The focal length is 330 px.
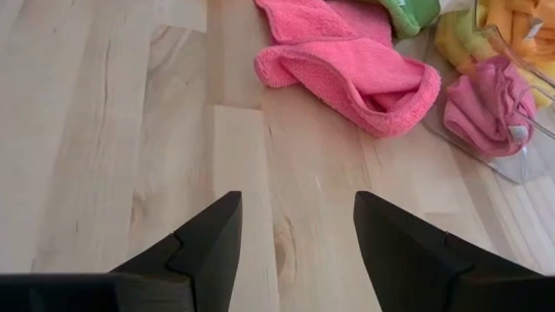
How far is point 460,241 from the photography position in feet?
0.239

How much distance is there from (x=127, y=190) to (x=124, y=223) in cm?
2.1

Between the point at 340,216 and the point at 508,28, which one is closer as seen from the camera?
the point at 340,216

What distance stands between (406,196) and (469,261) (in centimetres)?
23.9

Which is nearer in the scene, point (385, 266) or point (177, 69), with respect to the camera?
point (385, 266)

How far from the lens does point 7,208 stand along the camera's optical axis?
7.06 inches

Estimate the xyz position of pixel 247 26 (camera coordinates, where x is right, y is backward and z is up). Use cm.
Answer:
(-2.9, -31.8, 12.6)

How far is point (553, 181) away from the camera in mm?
383

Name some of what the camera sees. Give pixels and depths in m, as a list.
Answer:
- rolled pink towel [489,104]: 0.331 m

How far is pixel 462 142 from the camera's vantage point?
353 millimetres

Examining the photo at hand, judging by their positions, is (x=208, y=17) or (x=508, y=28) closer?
(x=208, y=17)

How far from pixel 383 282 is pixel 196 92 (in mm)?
212

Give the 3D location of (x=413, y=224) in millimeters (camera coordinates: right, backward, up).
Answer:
(33, -82, -17)

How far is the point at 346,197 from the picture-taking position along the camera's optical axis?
26.6 centimetres

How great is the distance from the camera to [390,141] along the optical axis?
1.033 feet

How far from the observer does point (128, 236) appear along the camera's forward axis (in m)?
0.195

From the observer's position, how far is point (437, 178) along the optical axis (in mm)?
315

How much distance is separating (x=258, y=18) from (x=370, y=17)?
127 mm
